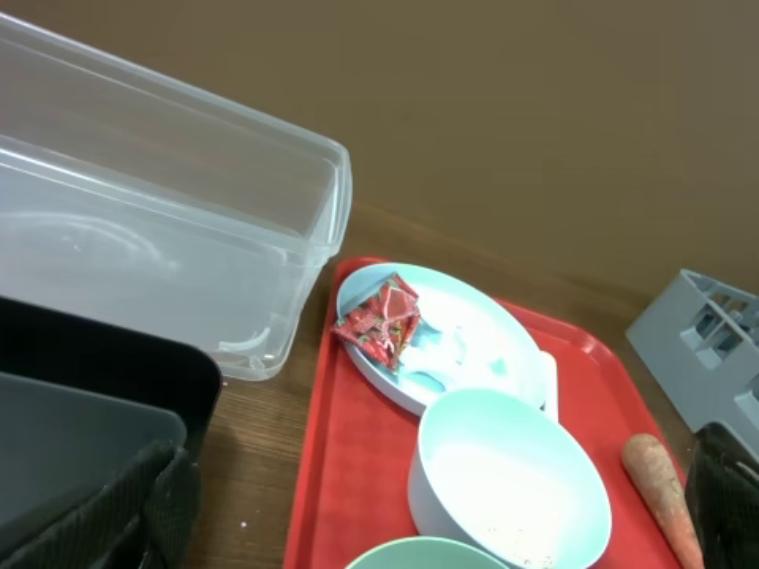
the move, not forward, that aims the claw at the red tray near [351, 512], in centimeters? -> Left 4.7 cm / down 15.5 cm.
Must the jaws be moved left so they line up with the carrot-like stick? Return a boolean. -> False
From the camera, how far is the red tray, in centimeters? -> 27.2 cm.
